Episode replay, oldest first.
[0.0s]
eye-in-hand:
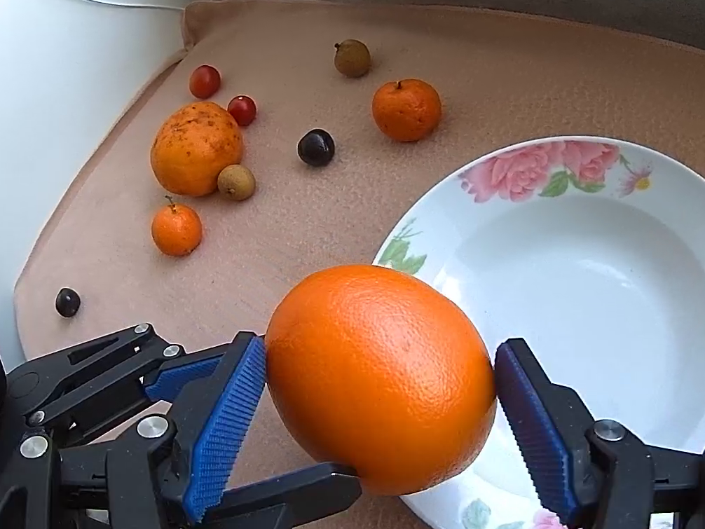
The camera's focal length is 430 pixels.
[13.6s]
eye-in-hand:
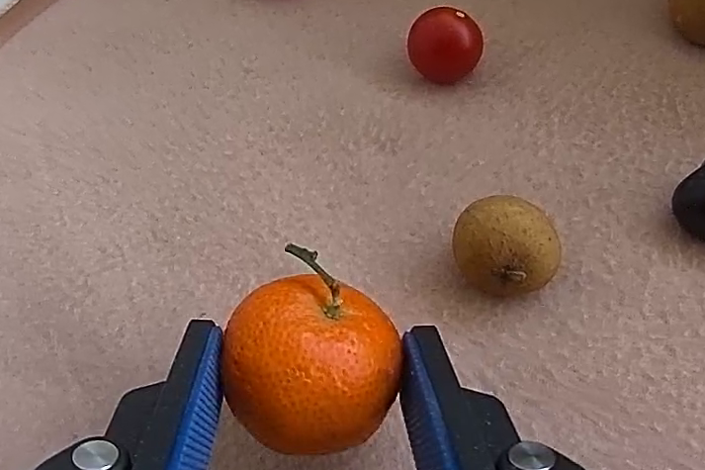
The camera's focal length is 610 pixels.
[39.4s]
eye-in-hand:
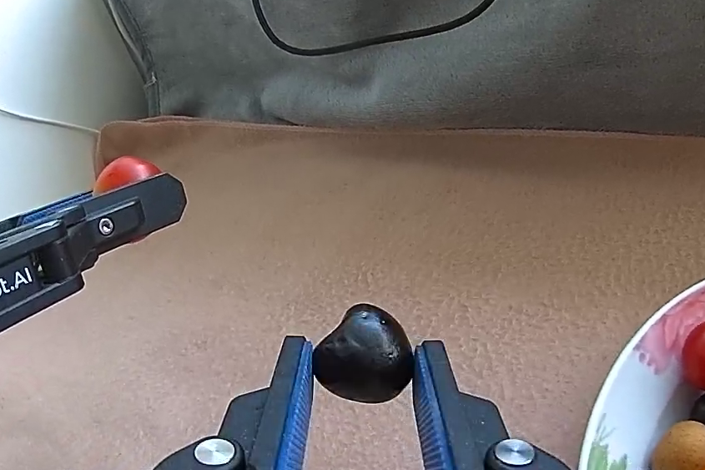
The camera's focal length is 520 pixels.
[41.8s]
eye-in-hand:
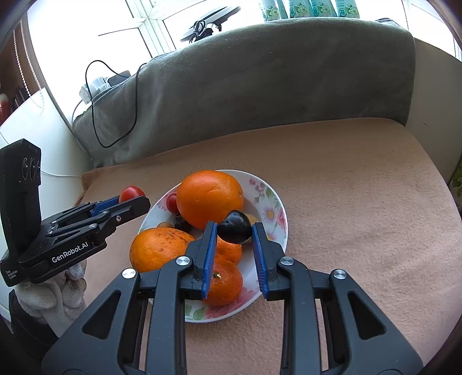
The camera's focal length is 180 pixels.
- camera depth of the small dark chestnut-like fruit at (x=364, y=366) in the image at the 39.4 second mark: 12 cm
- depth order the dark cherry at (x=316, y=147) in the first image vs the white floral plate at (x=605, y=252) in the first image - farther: the dark cherry
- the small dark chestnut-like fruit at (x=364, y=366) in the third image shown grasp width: 2 cm
